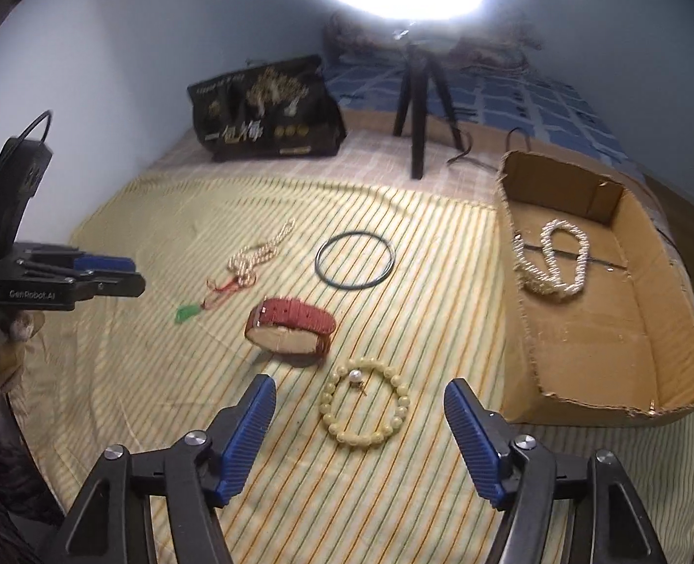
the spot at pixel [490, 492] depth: 6.0 centimeters
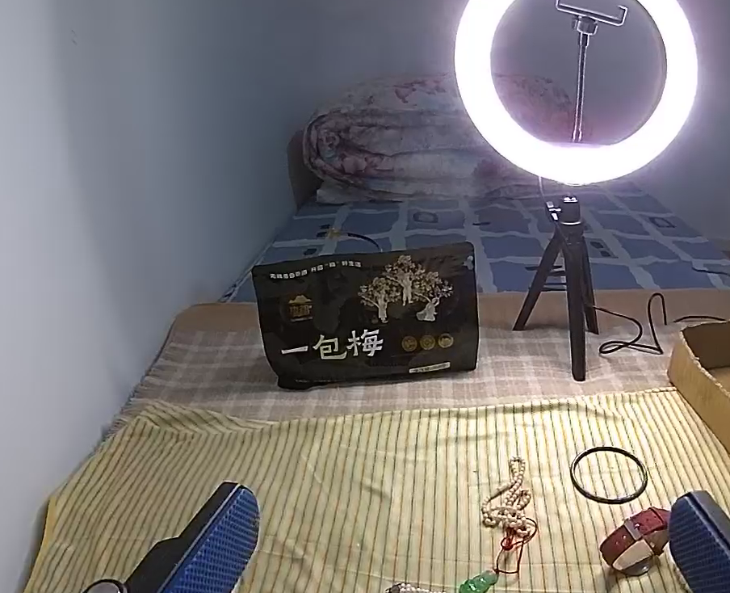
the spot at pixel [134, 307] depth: 61.1 centimeters
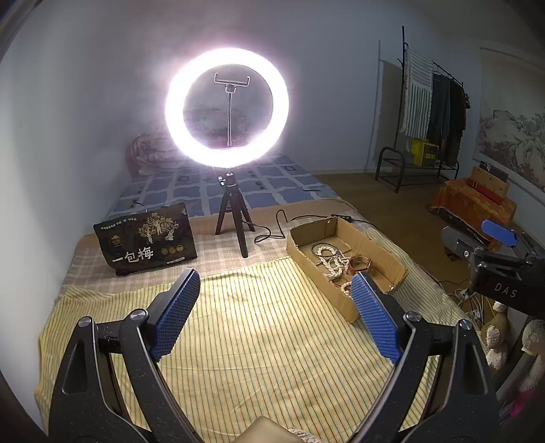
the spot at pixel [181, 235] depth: 45.2 centimeters
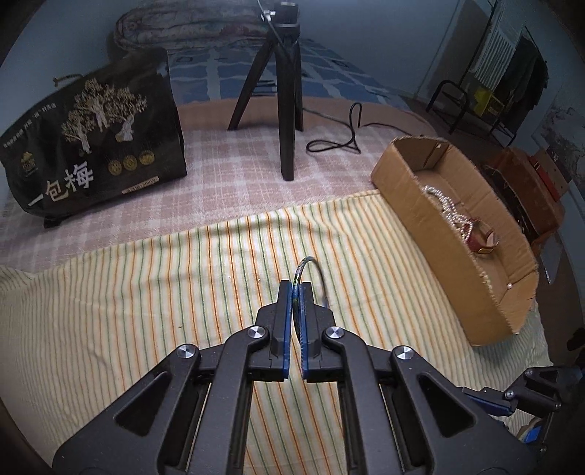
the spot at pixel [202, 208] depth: 21.2 centimeters
